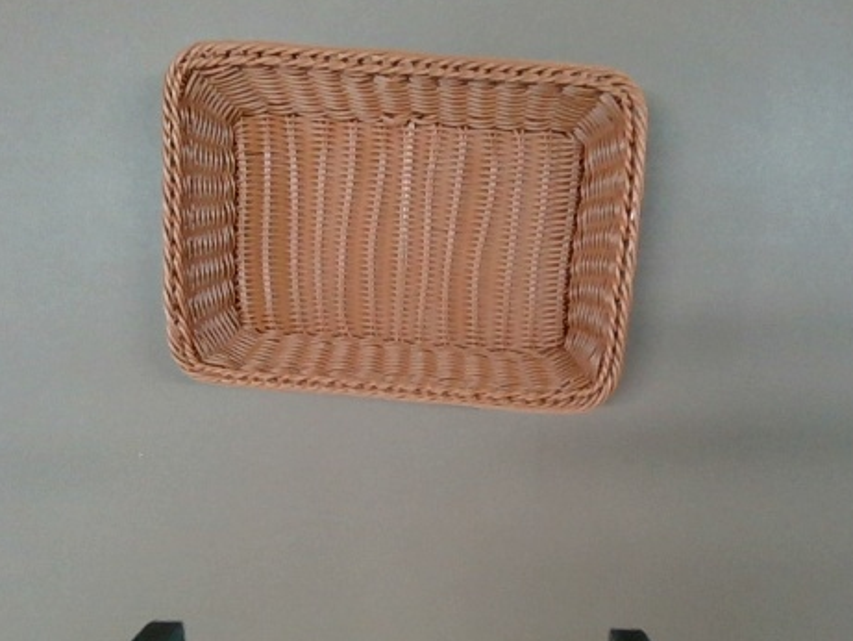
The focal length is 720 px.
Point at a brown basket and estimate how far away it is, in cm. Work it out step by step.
Location: (396, 223)
Opposite edges: (166, 208), (634, 243)
Apparent size = sqrt((634 - 166)**2 + (243 - 208)**2) = 469 px
Real size ~ 34.3 cm
Distance from the camera = focal length * real size / apparent size = 720 * 34.3 / 469 = 52.7 cm
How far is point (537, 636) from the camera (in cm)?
64.5
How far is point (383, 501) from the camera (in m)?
0.626
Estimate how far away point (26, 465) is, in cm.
63.3
